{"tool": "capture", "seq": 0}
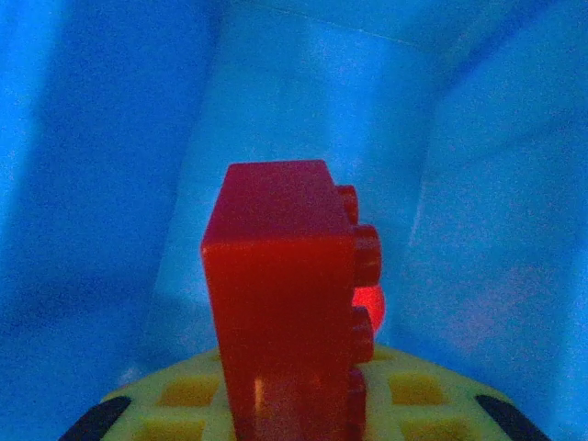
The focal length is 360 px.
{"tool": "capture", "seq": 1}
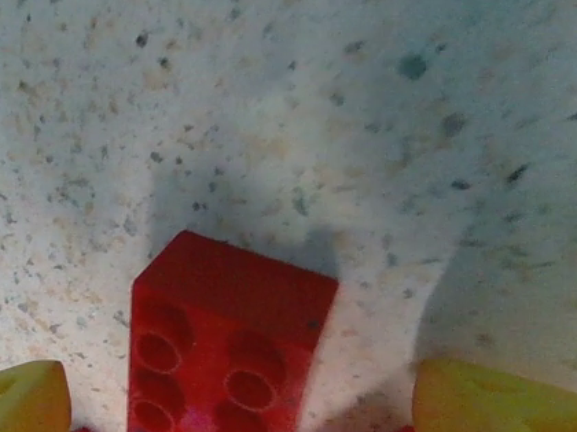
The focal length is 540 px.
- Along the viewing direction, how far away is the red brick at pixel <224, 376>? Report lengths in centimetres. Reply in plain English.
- Approximately 9.5 centimetres.
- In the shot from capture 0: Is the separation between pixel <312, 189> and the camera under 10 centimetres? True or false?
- true
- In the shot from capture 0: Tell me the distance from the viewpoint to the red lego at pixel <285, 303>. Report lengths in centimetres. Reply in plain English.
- It's roughly 5.1 centimetres from the lens.
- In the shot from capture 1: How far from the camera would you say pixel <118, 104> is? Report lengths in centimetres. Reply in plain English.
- 9.4 centimetres from the camera.
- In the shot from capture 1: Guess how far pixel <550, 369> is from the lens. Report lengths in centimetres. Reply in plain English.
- Looks like 9.3 centimetres.
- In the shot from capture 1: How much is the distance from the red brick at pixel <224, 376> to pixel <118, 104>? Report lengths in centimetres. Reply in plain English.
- About 5.2 centimetres, straight-line.
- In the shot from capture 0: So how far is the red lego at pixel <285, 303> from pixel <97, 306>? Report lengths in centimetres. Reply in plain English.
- Somewhere around 11.4 centimetres.
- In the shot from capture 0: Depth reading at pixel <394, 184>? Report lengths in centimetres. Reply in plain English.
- Somewhere near 19.3 centimetres.
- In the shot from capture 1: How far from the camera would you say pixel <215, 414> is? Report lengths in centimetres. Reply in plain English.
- Pixel <215, 414> sits about 10.1 centimetres away.
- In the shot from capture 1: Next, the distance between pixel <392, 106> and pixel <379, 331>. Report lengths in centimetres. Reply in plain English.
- Roughly 4.2 centimetres in a straight line.
